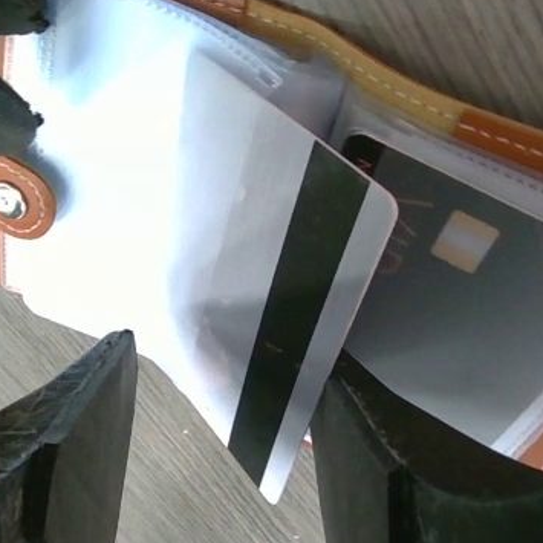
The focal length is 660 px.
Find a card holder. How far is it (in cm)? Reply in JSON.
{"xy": [161, 35], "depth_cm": 12.4}
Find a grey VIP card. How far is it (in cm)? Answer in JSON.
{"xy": [494, 295], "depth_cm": 12.2}
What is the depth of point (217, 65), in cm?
12.0
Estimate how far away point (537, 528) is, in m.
0.045
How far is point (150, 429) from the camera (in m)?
0.219
